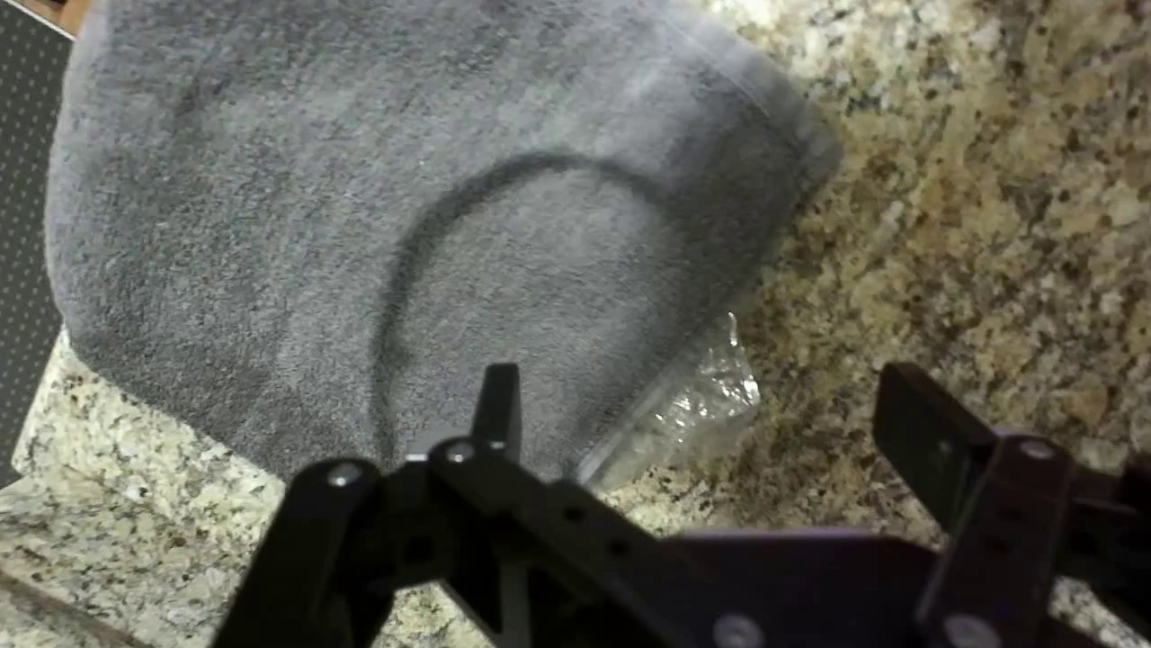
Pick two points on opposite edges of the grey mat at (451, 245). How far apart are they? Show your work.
True span ~ 34.7 cm
Edges: (45, 245), (774, 245)
Apparent span = 774 - 45 = 729 px
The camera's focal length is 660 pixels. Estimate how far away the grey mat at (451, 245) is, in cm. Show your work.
Distance from the camera = focal length * true span / apparent span = 660 * 34.7 / 729 = 31.4 cm
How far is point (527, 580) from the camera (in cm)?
9.6
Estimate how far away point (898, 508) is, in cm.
34.8
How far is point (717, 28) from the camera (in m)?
0.28
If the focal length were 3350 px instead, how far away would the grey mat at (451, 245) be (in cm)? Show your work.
Distance from the camera = focal length * true span / apparent span = 3350 * 34.7 / 729 = 159.5 cm
